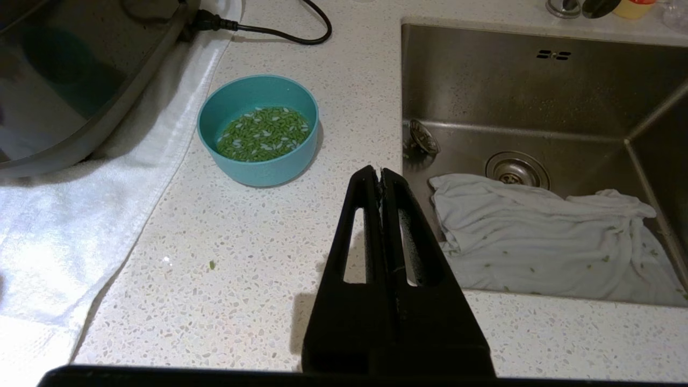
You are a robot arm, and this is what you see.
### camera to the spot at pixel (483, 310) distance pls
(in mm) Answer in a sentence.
The spot at pixel (483, 310) has a depth from the camera of 295 mm.

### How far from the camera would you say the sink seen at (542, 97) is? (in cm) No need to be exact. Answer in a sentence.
The distance from the camera to the sink seen at (542, 97) is 59 cm.

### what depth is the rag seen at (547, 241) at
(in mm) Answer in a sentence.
The distance from the camera to the rag seen at (547, 241) is 558 mm.

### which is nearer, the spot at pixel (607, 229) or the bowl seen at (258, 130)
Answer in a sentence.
The spot at pixel (607, 229) and the bowl seen at (258, 130) differ in depth, and the closer of them is the bowl seen at (258, 130).

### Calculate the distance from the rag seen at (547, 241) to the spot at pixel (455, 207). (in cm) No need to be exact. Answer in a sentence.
The actual distance between the rag seen at (547, 241) and the spot at pixel (455, 207) is close to 16 cm.

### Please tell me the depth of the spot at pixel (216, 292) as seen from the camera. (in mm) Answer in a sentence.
The camera is separated from the spot at pixel (216, 292) by 298 mm.

